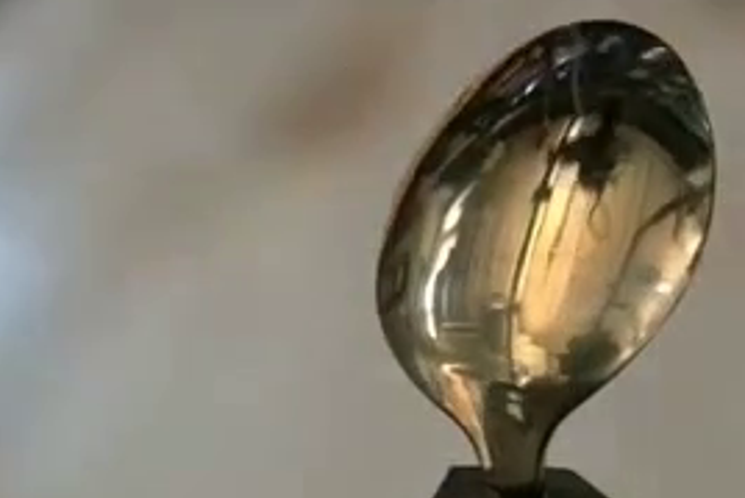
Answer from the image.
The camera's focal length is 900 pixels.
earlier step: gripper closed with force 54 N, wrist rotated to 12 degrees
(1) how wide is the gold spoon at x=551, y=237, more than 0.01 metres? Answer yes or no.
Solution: yes
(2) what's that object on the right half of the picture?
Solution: it's a shiny metal spoon, with its bowl end pointing up.
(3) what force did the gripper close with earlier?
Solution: 54 N
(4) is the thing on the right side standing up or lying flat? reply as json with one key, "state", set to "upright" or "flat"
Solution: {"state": "upright"}
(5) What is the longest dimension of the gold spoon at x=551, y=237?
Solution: 0.050 metres
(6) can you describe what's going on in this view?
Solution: a shiny, gold-tinted metal spoon sticks up on the right, with its bowl at the top and reflections all over it. something dark is at its base at the bottom edge. the background is a blurry grey-beige with a faint brown patch and a paler bluish area on the left.
